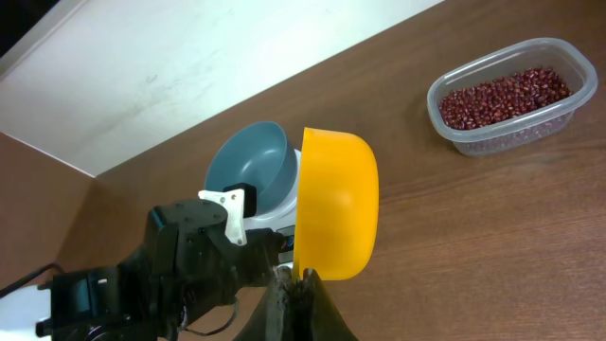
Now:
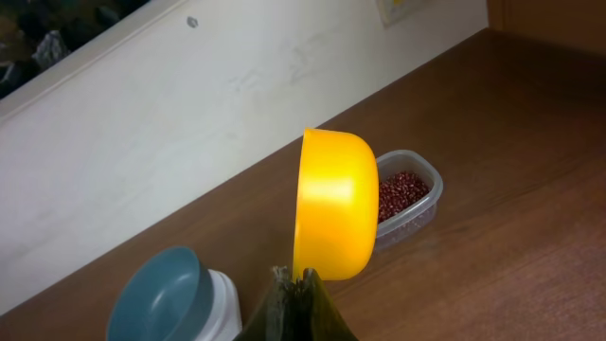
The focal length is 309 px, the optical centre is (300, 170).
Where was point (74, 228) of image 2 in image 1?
[175, 94]
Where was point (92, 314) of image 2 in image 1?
[192, 170]
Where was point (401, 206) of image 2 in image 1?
[523, 109]
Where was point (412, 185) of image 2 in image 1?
[546, 85]
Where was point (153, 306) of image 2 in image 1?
[243, 170]
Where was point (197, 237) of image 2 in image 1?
[283, 116]
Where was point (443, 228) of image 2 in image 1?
[572, 143]
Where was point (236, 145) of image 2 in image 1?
[332, 22]
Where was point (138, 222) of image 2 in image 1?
[229, 95]
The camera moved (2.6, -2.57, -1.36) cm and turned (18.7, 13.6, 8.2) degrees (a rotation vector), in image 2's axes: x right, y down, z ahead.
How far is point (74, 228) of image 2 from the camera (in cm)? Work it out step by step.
In image 1: (175, 94)
Lens distortion: small
Corrected for the turn = (175, 94) rotated by (-18.7, -13.6, -8.2) degrees = (78, 220)
Parallax in y = 220 - 228 = -8 px, too small to triangulate
Depth by eye ≈ 73.6 cm
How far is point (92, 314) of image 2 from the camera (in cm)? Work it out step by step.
In image 1: (192, 170)
Lens distortion: small
Corrected for the turn = (192, 170) rotated by (-18.7, -13.6, -8.2) degrees = (98, 307)
Parallax in y = 307 - 314 = -7 px, too small to triangulate
Depth by eye ≈ 65.1 cm
